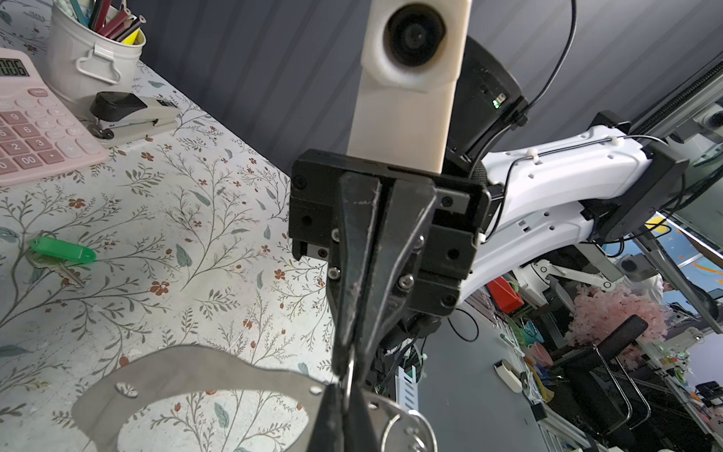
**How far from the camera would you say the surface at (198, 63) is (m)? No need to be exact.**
0.59 metres

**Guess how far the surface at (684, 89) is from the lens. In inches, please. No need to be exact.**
23 inches

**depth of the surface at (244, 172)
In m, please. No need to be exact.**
0.54 metres

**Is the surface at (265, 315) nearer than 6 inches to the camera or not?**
No

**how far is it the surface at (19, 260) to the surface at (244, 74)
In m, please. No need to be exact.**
0.48 metres

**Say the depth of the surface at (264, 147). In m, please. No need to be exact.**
0.67 metres

